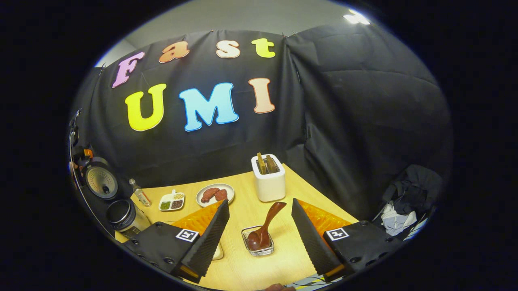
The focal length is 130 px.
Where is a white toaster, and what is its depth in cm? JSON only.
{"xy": [268, 178], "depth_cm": 46.7}
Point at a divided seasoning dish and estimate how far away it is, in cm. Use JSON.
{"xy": [172, 201], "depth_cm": 52.2}
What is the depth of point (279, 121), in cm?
100.3
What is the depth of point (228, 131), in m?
0.841
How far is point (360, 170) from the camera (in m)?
0.677
